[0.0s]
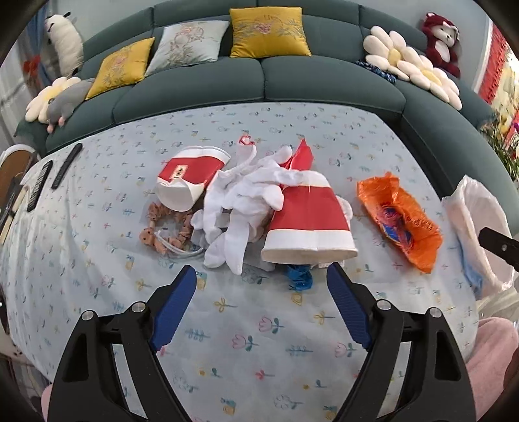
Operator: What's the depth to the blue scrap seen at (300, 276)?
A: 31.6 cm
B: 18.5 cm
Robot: B: 18.5 cm
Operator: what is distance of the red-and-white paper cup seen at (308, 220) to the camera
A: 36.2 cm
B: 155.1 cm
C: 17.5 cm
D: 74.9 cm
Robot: C: 17.5 cm
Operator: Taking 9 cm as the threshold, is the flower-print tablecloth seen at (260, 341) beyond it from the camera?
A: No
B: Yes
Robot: B: Yes
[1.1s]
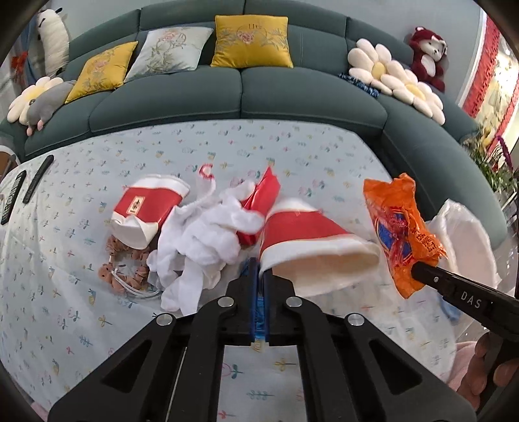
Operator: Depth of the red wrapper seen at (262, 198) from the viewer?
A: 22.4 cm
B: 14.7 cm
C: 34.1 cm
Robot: A: 22.4 cm
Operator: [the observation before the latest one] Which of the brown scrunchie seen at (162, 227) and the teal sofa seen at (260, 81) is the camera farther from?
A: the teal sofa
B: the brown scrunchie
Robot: A: the teal sofa
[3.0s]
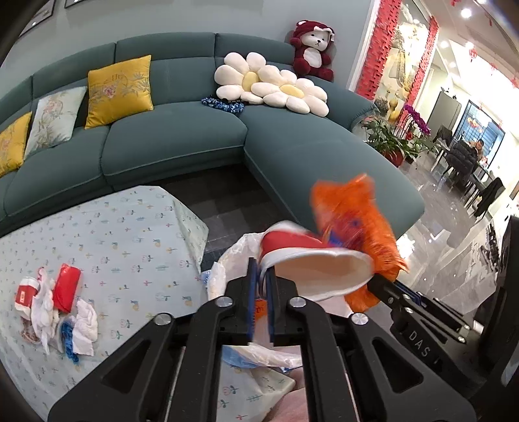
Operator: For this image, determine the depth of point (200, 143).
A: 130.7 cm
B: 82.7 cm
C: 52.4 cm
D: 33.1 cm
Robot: B: 82.7 cm
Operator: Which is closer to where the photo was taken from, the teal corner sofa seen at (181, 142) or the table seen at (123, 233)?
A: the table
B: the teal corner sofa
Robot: A: the table
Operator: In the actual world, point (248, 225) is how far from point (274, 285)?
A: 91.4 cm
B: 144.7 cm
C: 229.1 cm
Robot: A: 91.4 cm
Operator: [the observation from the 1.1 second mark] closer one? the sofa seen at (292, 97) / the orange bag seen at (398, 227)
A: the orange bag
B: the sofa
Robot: A: the orange bag
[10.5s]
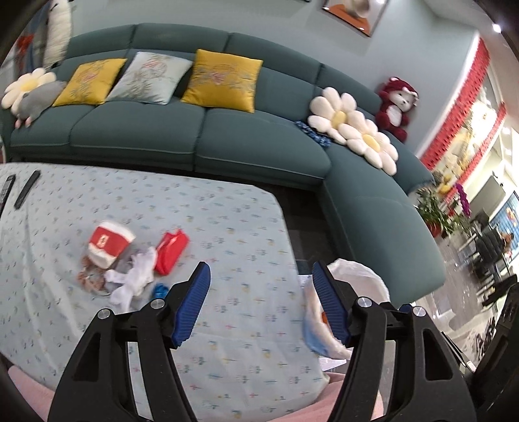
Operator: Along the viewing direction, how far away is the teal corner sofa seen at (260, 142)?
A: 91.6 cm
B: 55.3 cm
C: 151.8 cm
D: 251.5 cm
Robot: A: 91.6 cm
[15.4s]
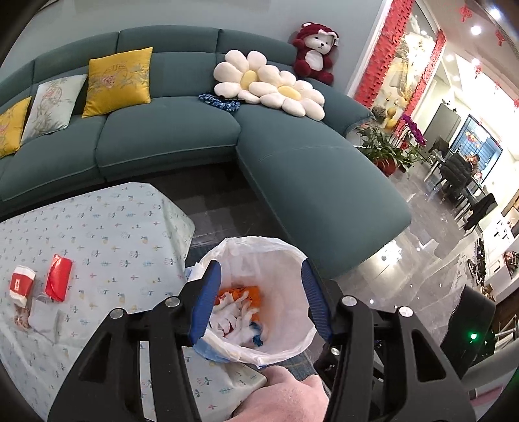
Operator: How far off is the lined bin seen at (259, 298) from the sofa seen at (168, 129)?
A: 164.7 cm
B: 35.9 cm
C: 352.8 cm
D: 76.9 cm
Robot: D: 76.9 cm
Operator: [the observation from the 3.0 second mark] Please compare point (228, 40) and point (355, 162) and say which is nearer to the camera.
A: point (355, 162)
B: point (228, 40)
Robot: A: point (355, 162)
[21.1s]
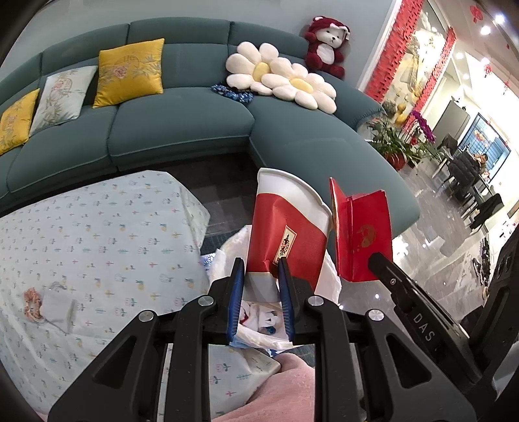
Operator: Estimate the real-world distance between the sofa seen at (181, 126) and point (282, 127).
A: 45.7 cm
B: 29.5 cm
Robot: A: 45.7 cm
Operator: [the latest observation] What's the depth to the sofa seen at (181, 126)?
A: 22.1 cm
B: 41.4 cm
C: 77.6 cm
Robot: C: 77.6 cm
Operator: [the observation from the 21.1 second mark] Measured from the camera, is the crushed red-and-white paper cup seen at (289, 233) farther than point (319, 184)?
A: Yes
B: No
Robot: B: No
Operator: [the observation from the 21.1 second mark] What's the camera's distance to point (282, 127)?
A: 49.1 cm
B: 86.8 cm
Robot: B: 86.8 cm
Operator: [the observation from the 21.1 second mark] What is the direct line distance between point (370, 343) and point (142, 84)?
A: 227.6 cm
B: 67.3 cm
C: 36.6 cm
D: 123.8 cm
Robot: D: 123.8 cm
